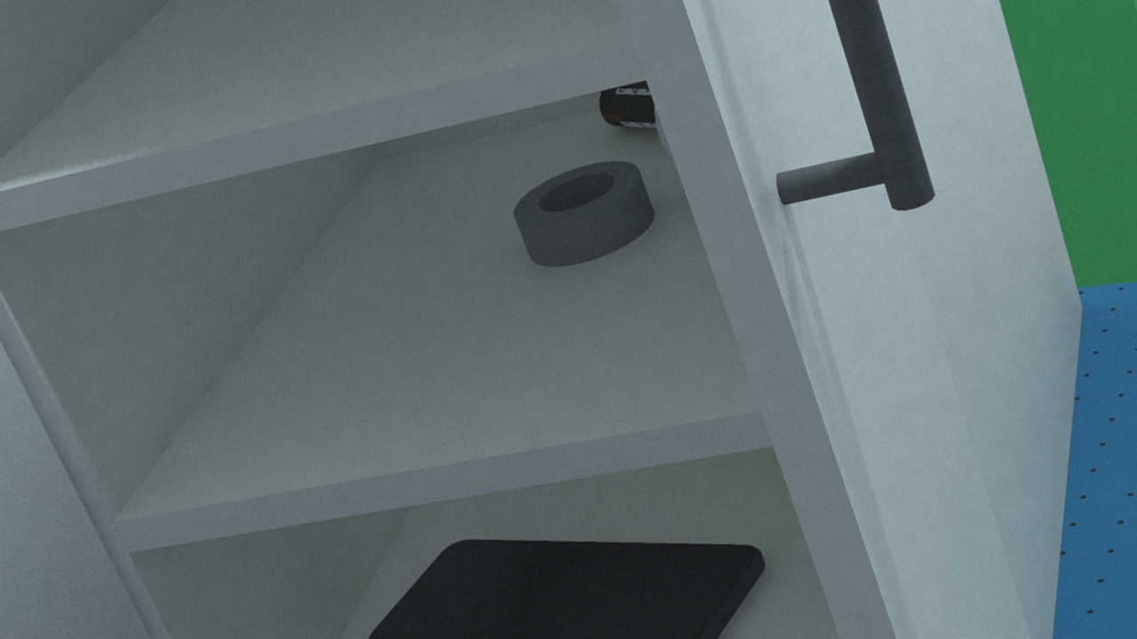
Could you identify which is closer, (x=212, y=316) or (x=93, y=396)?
(x=93, y=396)

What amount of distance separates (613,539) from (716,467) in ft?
0.195

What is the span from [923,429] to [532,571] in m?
0.321

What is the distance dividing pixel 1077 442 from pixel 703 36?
0.469 metres

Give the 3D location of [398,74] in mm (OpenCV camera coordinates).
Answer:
(-55, -78, 707)

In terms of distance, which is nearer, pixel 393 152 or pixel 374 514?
pixel 374 514

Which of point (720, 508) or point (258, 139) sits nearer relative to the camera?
point (258, 139)

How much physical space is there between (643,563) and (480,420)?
5.99 inches

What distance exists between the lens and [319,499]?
0.775 m

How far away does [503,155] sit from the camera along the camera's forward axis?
1010mm

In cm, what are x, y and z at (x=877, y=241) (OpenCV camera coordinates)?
(8.7, -2.2, 62.4)

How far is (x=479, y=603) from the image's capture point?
3.000ft

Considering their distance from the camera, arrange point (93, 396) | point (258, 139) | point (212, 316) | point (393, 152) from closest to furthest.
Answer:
point (258, 139)
point (93, 396)
point (212, 316)
point (393, 152)

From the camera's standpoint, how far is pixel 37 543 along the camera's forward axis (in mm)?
791

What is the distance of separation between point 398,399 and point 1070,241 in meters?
1.717

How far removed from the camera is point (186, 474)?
32.22 inches

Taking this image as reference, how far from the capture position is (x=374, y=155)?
1.060 metres

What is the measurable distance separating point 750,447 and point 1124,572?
18.6 centimetres

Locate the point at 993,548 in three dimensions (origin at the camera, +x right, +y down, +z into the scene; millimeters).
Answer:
(135, 72, 698)

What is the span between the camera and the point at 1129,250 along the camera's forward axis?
2.391 meters

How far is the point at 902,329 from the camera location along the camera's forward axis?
24.90 inches

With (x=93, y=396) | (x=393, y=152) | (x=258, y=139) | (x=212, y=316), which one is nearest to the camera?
(x=258, y=139)

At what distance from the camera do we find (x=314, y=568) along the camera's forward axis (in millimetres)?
934
